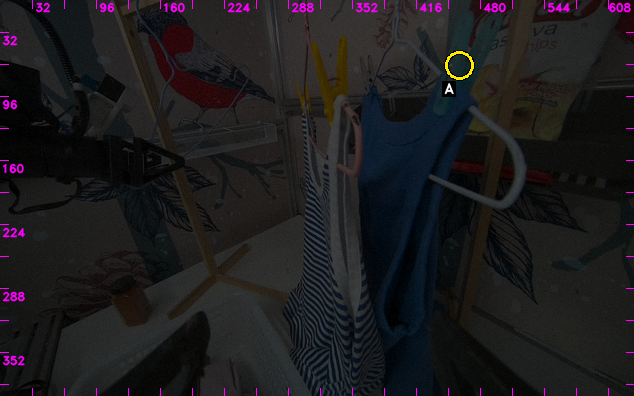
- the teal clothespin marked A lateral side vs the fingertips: Right.
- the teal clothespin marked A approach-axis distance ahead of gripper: 10.0 cm.
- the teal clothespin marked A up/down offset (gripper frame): 9.4 cm up.
